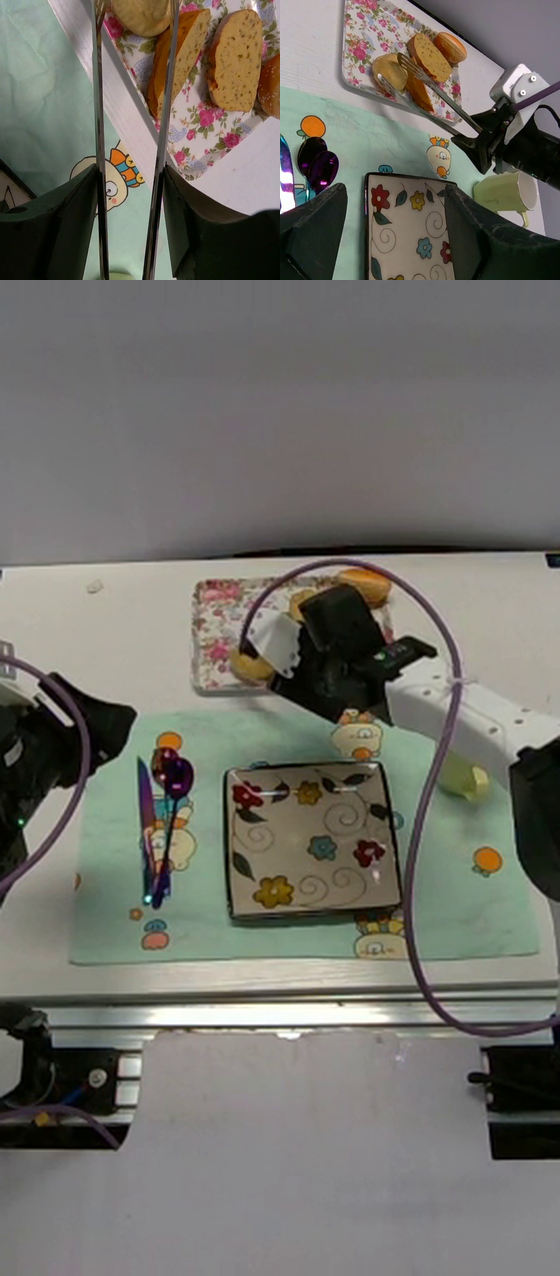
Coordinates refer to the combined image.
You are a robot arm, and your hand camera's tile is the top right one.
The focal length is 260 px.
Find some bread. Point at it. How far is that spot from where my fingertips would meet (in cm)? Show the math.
Where the fingertips would meet: pixel (394, 189), depth: about 14.9 cm
Bread: pixel (390, 71), depth: about 43.1 cm
Forward = object depth - fingertip depth = 43.1 - 14.9 = 28.2 cm
Right of the fingertips: about -1.8 cm
Down from the fingertips: about -16.5 cm
Total distance = sqrt(forward^2 + right^2 + down^2) = sqrt(28.2^2 + (-1.8)^2 + (-16.5)^2) = 32.7 cm
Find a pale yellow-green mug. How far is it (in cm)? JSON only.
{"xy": [504, 194], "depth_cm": 49.9}
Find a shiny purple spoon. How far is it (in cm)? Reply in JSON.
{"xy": [317, 161], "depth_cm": 33.5}
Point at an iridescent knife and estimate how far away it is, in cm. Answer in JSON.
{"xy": [284, 174], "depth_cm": 32.6}
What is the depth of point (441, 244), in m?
0.46
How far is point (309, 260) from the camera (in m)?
0.09
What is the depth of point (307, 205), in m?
0.11
